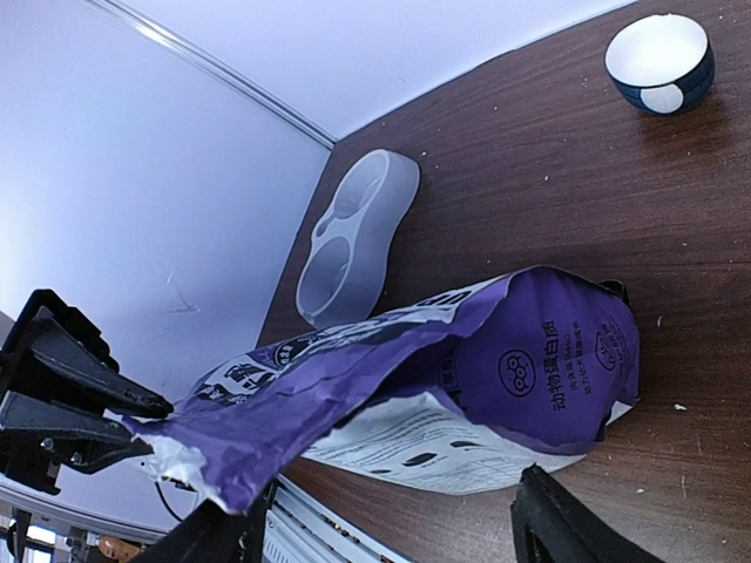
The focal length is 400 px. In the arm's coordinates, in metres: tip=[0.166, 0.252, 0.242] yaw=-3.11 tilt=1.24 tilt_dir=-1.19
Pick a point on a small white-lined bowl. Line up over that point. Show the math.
Small white-lined bowl: at (658, 58)
Where the gripper would land: (625, 495)
Error right in the picture ≈ 0.207 m
Error up in the picture ≈ 0.337 m
Picture right, in the arm's axes = (cos(yaw), sin(yaw)) = (cos(-3.11), sin(-3.11)) = (-1.000, -0.032)
Picture up, in the arm's axes = (-sin(yaw), cos(yaw)) = (0.032, -1.000)
Move = error right × picture right + error up × picture up = 0.207 × (-1.000, -0.032) + 0.337 × (0.032, -1.000) = (-0.196, -0.344) m
Target = tip + move = (0.166, 0.252) + (-0.196, -0.344) = (-0.030, -0.092) m
Distance to move = √((-0.196)² + (-0.344)²) = 0.396 m
Already lined up (within 0.02 m)? 0.396 ≥ 0.02, so no
